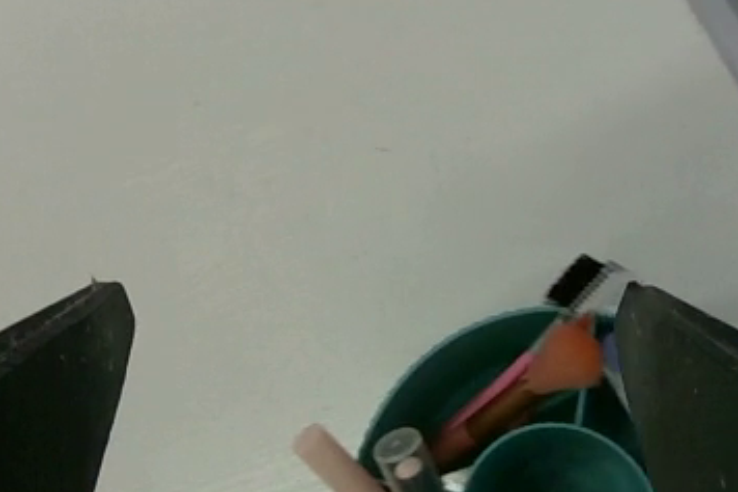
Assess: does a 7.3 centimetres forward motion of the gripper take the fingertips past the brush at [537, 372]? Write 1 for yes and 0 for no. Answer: 1
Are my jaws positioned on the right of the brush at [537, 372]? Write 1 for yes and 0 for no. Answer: 0
